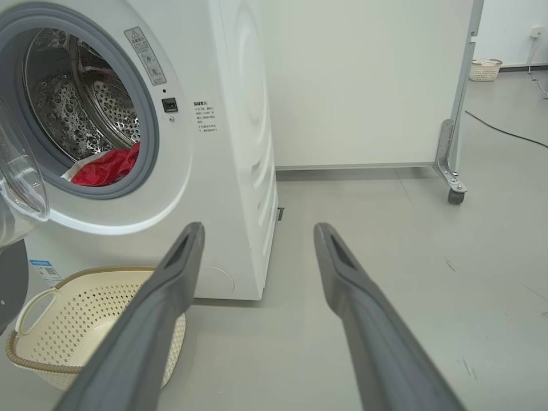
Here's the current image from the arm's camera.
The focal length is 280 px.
Report the depth value at point (299, 253). Report lengths in cm. Tell me briefly.
81.4 cm, roughly.
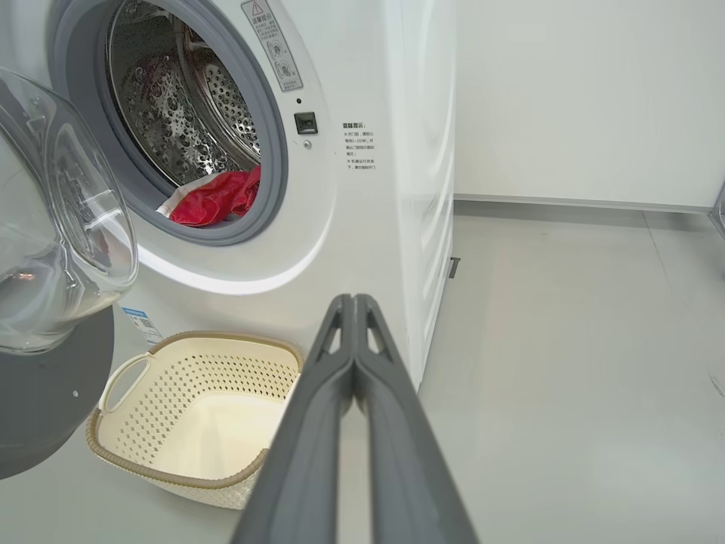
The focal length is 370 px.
Report the depth value at point (533, 141). Report lengths in cm. Tell me briefly.
88.9 cm, roughly.
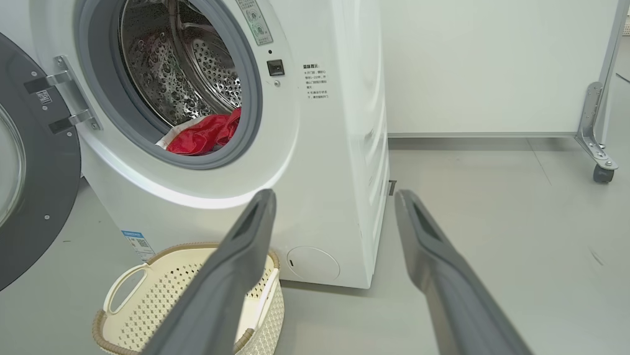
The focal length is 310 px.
Report the depth value at point (171, 20). Report lengths in cm. Tell me briefly.
70.5 cm, roughly.
